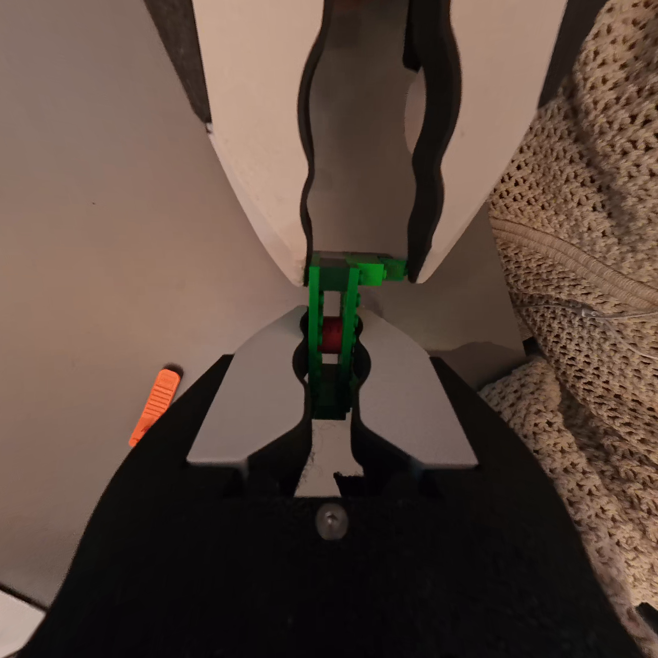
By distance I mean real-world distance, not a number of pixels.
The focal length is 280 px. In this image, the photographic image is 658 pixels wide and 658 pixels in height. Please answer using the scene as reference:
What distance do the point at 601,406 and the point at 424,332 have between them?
14.6 centimetres

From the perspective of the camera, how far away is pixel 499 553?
0.150ft

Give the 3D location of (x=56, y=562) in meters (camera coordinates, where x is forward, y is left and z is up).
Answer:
(0.267, 0.263, -0.226)

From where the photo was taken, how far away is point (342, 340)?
10.4 cm

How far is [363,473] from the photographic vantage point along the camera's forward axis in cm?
25.9

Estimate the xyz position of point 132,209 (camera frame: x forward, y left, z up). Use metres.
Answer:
(0.167, 0.119, 0.072)

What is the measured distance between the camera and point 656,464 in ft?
0.608

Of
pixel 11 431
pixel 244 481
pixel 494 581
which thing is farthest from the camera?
pixel 11 431

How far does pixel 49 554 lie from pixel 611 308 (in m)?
0.513

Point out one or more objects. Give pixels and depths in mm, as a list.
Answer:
- bright green side brick (372, 274): 97 mm
- narrow green lego build (317, 320): 97 mm
- grey table (107, 213): 166 mm

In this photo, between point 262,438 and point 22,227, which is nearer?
point 262,438

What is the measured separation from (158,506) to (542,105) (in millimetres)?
126

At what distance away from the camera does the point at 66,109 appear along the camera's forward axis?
0.147 m

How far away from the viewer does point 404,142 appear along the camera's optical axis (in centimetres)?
16.5

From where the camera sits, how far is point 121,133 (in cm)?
15.3

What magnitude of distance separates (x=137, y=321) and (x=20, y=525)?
0.779ft

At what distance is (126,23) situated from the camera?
0.449ft

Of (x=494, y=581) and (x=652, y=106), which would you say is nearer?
(x=494, y=581)
